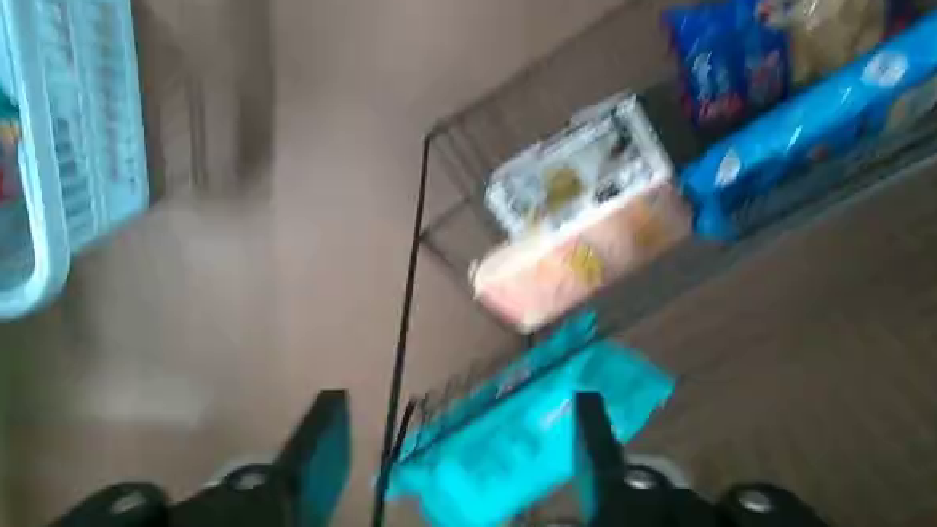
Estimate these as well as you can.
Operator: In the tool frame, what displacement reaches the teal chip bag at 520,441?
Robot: Right by 1.7 cm, down by 5.4 cm and forward by 8.7 cm.
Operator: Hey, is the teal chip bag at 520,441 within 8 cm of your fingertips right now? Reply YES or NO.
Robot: NO.
